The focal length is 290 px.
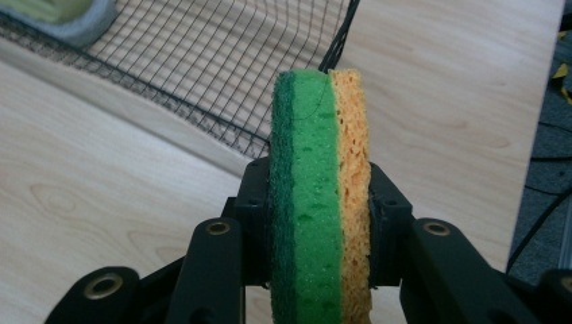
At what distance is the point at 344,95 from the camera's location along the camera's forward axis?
3.05 inches

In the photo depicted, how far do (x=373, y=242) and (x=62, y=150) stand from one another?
29.2cm

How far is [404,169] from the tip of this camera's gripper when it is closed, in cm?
17.9

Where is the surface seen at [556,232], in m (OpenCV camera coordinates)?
(0.806, 0.212, 0.867)

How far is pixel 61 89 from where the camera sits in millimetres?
280

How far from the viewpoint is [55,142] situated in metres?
0.26

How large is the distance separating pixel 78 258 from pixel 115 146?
0.10 m

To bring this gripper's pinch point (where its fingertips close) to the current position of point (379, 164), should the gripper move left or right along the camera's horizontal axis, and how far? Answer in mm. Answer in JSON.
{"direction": "right", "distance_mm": 76}

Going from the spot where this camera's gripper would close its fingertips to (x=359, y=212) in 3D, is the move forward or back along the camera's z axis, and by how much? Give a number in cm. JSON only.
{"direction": "back", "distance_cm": 3.9}

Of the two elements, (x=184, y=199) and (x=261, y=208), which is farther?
(x=184, y=199)

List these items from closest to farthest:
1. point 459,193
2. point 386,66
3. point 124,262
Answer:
point 124,262 < point 459,193 < point 386,66

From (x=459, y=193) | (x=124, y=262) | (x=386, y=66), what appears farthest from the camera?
(x=386, y=66)

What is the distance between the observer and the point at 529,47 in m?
0.31

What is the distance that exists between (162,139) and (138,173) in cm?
3.6

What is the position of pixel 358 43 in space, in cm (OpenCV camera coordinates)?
(7.5, -12.2, 30.4)

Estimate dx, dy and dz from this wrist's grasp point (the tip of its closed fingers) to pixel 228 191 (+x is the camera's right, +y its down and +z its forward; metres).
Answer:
(-0.058, 0.019, 0.142)

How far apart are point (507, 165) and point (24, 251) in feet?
1.38

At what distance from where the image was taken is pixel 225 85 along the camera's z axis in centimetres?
28.4

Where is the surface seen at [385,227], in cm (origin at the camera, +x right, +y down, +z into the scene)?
(2.5, 1.7, 7.3)

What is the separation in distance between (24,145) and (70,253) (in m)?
0.11

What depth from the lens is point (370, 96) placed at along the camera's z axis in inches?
11.21

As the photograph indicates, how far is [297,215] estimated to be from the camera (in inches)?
2.76

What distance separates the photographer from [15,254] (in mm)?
235

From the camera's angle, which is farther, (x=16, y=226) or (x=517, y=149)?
(x=517, y=149)

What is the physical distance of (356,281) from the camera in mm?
72

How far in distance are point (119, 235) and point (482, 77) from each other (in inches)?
14.61

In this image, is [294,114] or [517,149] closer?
[294,114]
